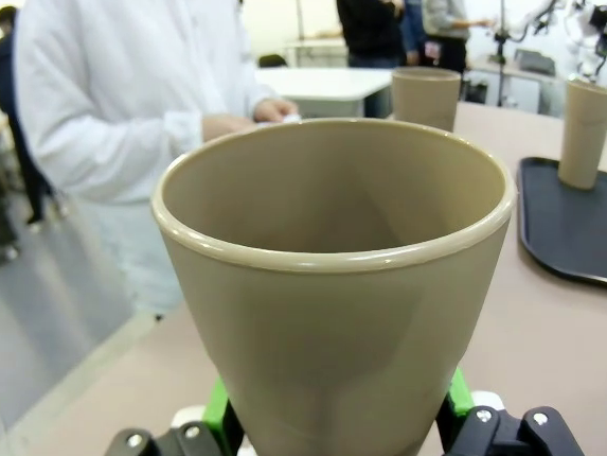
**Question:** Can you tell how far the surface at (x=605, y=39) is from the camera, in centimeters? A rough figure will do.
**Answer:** Roughly 61 cm

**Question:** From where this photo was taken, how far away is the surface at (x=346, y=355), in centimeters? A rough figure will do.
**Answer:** Roughly 6 cm

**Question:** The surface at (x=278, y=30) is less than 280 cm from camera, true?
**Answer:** No

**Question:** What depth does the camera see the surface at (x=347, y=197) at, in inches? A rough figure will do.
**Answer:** Roughly 5 in

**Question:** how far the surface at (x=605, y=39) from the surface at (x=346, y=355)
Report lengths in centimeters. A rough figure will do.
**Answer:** Roughly 98 cm

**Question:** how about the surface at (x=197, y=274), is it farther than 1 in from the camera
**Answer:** Yes

